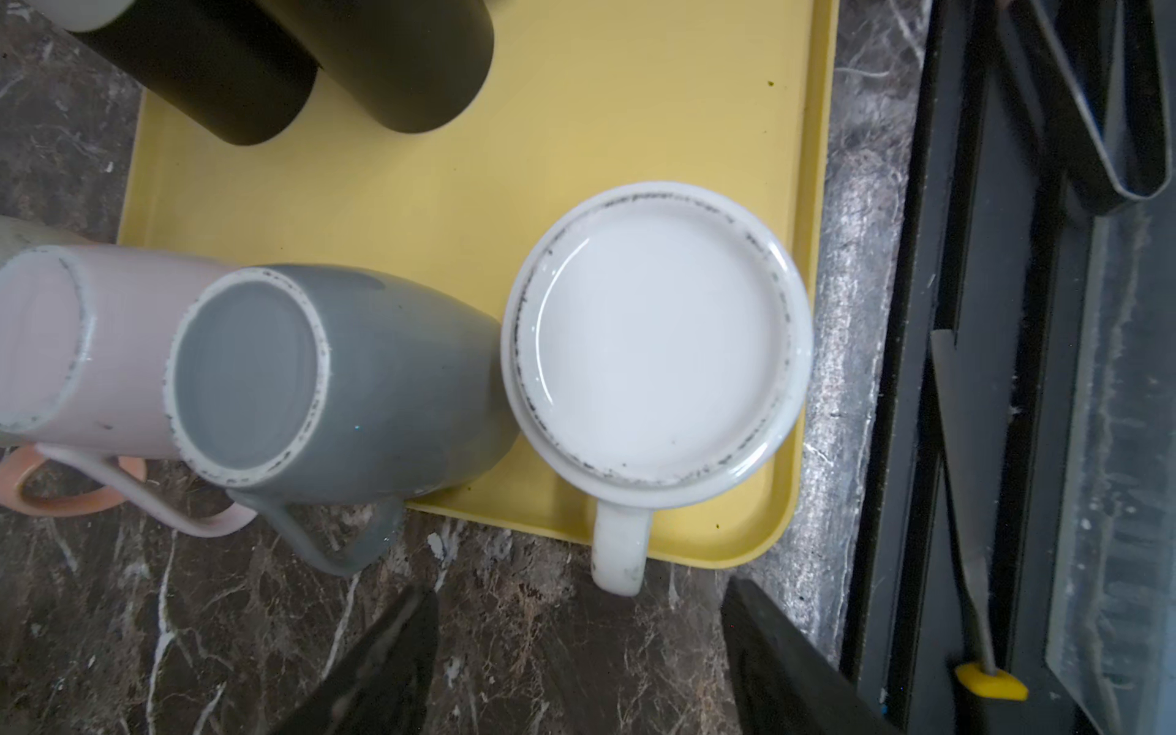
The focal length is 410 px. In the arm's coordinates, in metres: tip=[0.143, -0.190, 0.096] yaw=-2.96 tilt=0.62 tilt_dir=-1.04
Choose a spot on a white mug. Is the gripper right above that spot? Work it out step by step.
White mug: at (656, 343)
Going straight down, the gripper lands at: (599, 568)
Error right in the picture ≈ 0.019 m
Error up in the picture ≈ 0.057 m
Picture right, in the arm's axes = (cos(yaw), sin(yaw)) = (cos(-2.96), sin(-2.96)) = (-0.984, -0.181)
Picture up, in the arm's axes = (-sin(yaw), cos(yaw)) = (0.181, -0.984)
Move = error right · picture right + error up · picture up = 0.019 · (-0.984, -0.181) + 0.057 · (0.181, -0.984) = (-0.008, -0.060) m
New position = tip + move = (0.143, -0.190) + (-0.008, -0.060) = (0.135, -0.250) m
Distance to move = √((-0.008)² + (-0.060)²) = 0.061 m
Lined up (within 0.02 m)? 0.061 ≥ 0.02, so no
